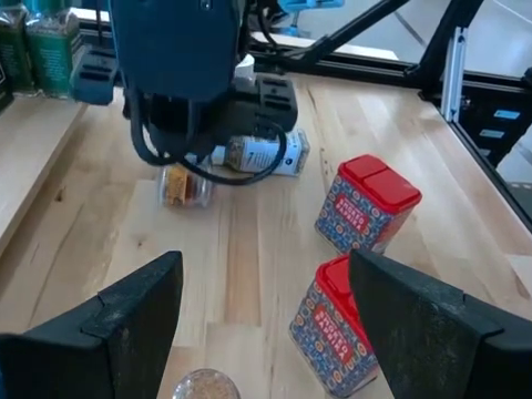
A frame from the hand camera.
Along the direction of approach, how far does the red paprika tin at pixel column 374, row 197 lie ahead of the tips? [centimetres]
18.6 cm.
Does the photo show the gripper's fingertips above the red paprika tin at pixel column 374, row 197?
No.
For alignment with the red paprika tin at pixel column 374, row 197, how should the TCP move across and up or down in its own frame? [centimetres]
Right by 10.9 cm and down by 4.2 cm.
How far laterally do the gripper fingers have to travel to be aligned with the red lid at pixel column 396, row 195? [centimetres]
Right by 12.8 cm.
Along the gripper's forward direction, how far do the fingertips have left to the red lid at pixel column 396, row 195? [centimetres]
18.6 cm.
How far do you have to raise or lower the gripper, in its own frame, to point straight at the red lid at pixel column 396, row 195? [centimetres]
Down by 4.0 cm.
